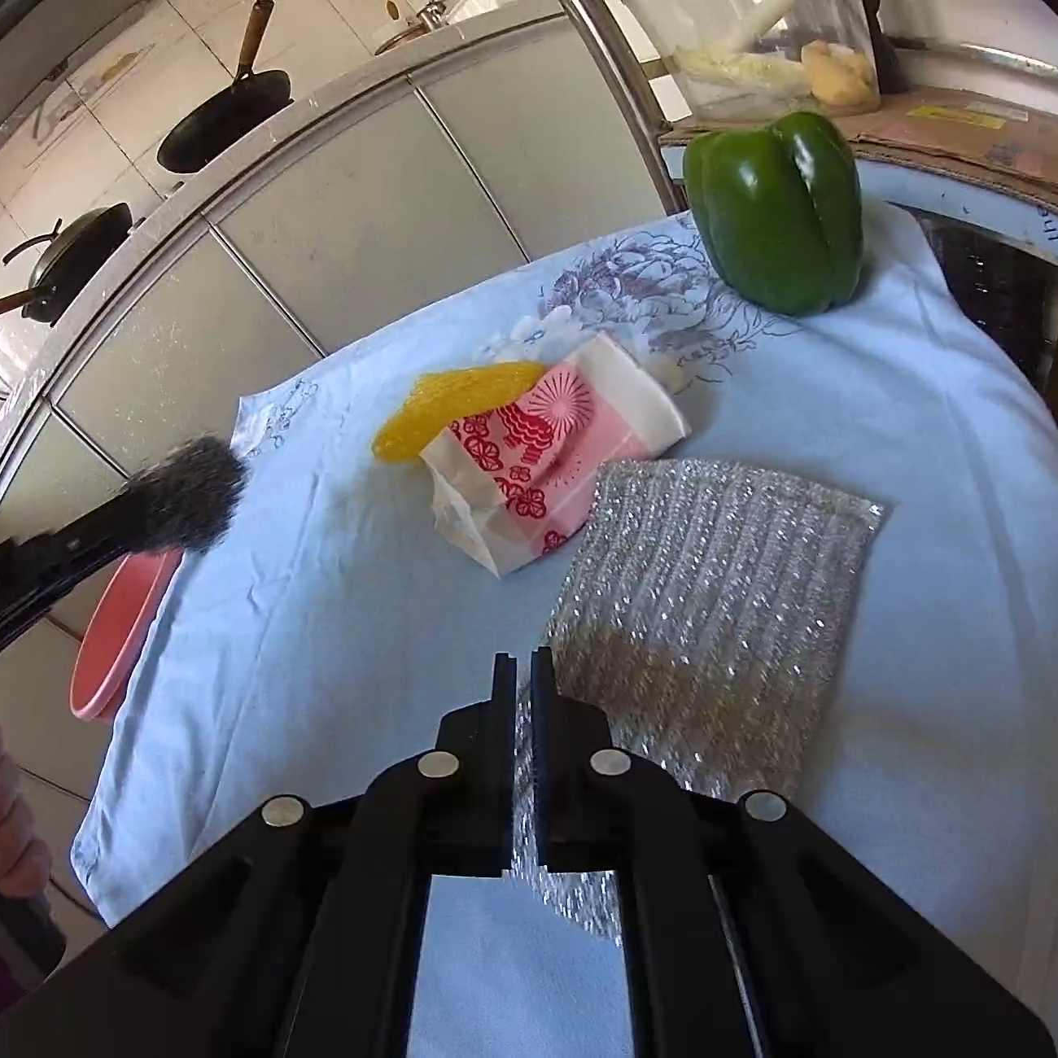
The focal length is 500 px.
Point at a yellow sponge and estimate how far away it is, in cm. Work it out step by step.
Location: (437, 408)
Opposite edges: (372, 448), (510, 361)
Size in pixels = sqrt((510 - 372)^2 + (448 - 361)^2) = 163 px
Physical size: about 7.8 cm
Depth = focal length * physical size / size in pixels = 500 * 7.8 / 163 = 23.9 cm
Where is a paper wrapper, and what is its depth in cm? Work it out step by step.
Location: (559, 456)
Opposite edges: (442, 534), (649, 374)
Size in pixels = sqrt((649 - 442)^2 + (534 - 374)^2) = 262 px
Physical size: about 9.2 cm
Depth = focal length * physical size / size in pixels = 500 * 9.2 / 262 = 17.6 cm
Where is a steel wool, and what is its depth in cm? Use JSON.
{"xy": [197, 493], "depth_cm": 17.6}
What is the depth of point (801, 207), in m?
0.134
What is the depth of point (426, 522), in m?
0.216
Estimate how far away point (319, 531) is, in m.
0.255
